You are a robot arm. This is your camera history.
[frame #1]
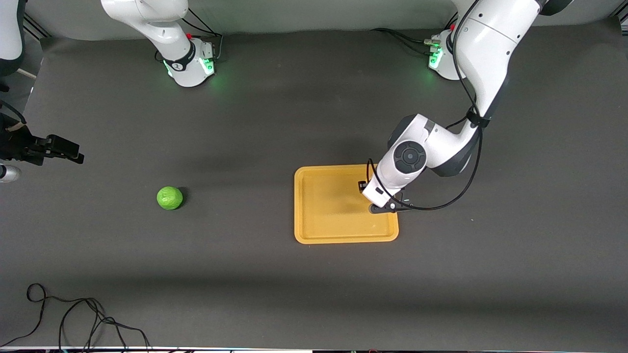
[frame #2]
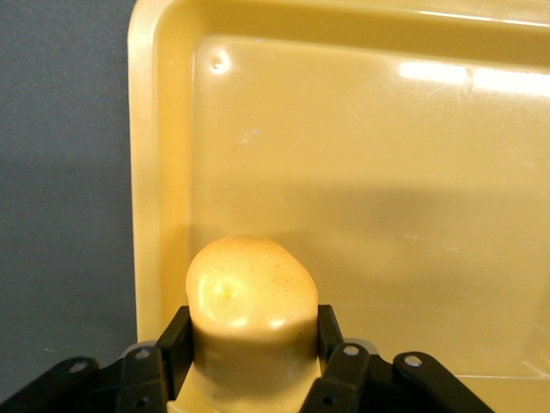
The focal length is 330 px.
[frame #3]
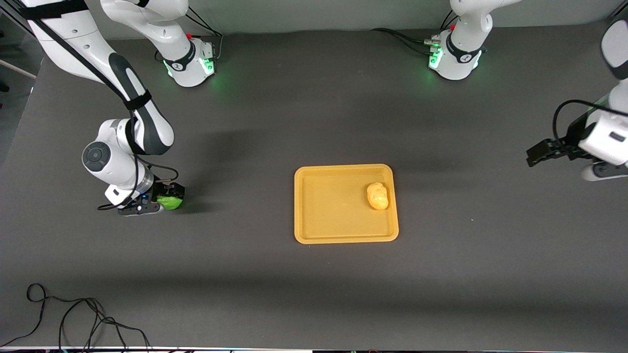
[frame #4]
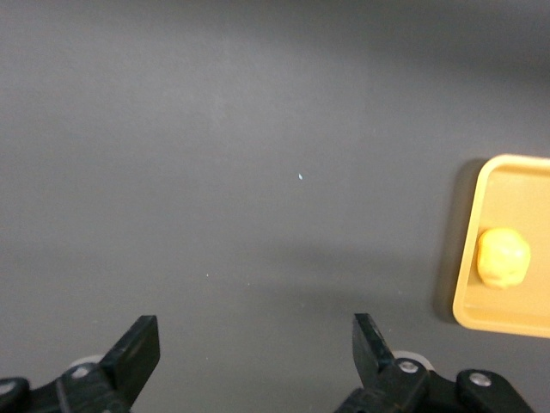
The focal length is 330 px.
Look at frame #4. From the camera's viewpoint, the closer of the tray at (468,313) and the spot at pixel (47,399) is the spot at pixel (47,399).
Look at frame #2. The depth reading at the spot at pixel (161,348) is 12.1 cm.
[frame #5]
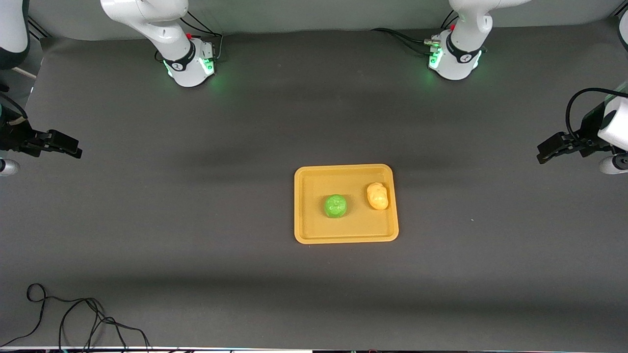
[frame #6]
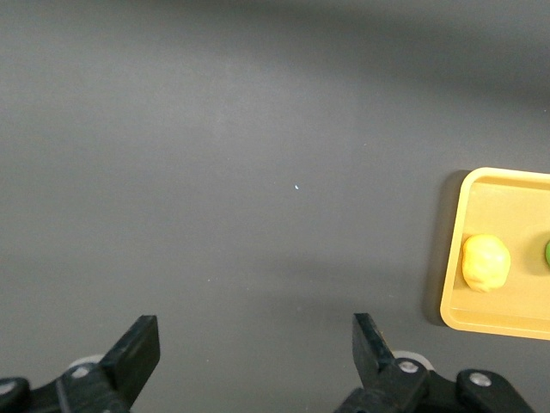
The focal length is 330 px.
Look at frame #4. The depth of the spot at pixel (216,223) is 51.9 cm.
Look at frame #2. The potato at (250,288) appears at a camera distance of 13.8 cm.
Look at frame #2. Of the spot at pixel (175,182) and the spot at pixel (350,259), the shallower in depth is the spot at pixel (175,182).
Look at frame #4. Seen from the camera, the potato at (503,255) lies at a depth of 46.7 cm.
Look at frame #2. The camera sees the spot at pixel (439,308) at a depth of 22.8 cm.
